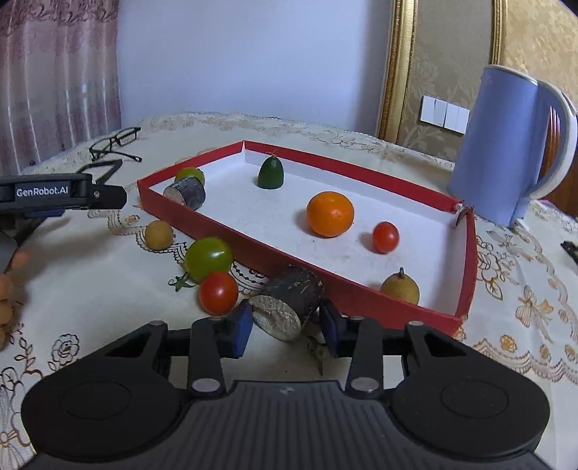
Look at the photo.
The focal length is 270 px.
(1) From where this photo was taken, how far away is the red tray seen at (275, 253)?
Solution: 17.4 centimetres
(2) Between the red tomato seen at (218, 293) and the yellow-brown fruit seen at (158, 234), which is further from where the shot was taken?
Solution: the yellow-brown fruit
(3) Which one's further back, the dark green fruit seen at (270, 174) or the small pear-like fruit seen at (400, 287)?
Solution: the dark green fruit
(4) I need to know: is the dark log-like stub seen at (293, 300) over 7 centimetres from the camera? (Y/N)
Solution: Y
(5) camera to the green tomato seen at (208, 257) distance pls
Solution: 17.8 centimetres
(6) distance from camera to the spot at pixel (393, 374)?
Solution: 13.4 centimetres
